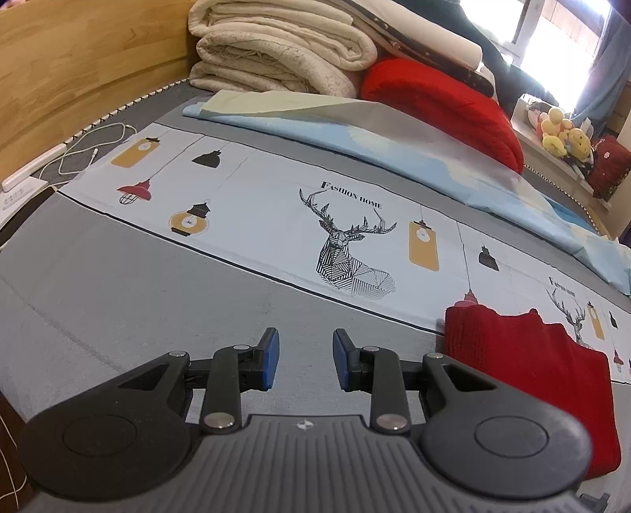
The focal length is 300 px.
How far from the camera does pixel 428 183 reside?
0.68m

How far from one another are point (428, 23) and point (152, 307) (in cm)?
101.9

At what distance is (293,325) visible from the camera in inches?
14.27

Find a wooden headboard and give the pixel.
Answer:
(78, 60)

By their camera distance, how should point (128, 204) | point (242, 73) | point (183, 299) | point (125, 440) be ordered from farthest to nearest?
point (242, 73), point (128, 204), point (183, 299), point (125, 440)

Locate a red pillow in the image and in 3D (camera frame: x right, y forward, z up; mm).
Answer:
(441, 98), at (363, 655, 451)

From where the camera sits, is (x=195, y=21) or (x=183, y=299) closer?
(x=183, y=299)

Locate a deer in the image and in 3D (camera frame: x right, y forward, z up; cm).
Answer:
[346,252], at (6.1, 46.6, 1.7)

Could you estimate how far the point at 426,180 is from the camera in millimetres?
680

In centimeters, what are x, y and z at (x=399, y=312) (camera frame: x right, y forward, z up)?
(13.2, 40.9, -7.2)

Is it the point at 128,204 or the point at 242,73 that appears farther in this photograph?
the point at 242,73

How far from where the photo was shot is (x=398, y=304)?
41.8cm

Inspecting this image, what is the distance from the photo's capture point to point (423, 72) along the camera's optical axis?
671 mm

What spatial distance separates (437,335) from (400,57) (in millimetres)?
808

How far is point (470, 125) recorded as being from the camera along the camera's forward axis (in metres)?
0.68

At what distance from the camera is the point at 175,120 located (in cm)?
64.9

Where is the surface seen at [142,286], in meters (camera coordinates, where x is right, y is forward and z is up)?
(-0.221, 0.347, -0.031)

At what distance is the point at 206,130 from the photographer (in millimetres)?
641

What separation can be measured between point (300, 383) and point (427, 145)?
72.3 centimetres

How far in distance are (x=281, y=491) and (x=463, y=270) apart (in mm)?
549

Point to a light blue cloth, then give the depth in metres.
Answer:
[394,145], 0.719 metres
